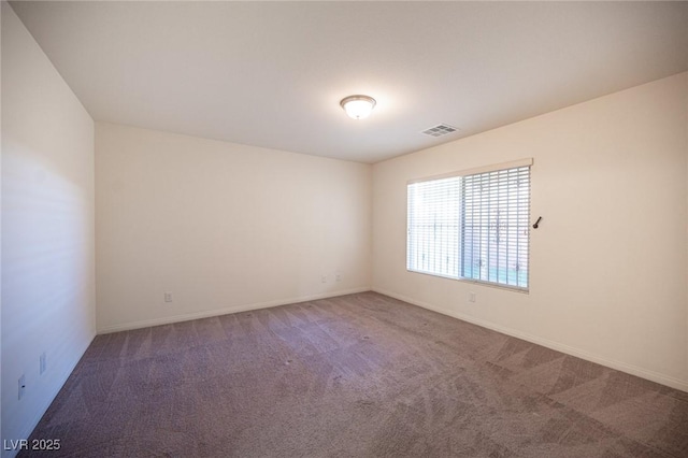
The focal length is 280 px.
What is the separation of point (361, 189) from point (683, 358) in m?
4.38

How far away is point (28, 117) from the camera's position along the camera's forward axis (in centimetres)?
178

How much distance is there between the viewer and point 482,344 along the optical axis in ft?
9.99

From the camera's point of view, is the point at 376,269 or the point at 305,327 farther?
the point at 376,269

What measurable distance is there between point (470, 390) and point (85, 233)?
13.1 feet

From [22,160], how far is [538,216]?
14.3 feet

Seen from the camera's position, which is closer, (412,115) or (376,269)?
(412,115)

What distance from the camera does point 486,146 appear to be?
355cm

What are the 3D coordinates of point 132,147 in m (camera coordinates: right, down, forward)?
(-2.61, -1.00, 3.42)

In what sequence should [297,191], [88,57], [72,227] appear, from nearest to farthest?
1. [88,57]
2. [72,227]
3. [297,191]

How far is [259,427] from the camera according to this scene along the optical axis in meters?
1.80

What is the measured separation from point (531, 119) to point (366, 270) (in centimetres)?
357

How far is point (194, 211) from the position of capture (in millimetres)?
3818

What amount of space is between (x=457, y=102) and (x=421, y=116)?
1.41ft

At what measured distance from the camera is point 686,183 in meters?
2.19

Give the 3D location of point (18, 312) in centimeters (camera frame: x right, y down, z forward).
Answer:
(-194, 50, 165)

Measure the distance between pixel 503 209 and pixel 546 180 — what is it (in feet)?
1.80

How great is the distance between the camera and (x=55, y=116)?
217 centimetres

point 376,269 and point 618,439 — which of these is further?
point 376,269

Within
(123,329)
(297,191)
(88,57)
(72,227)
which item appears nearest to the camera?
(88,57)

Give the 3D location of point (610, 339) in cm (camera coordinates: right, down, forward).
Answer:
(247, 102, 257)

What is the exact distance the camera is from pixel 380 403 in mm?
2029

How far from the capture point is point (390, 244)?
16.8 feet
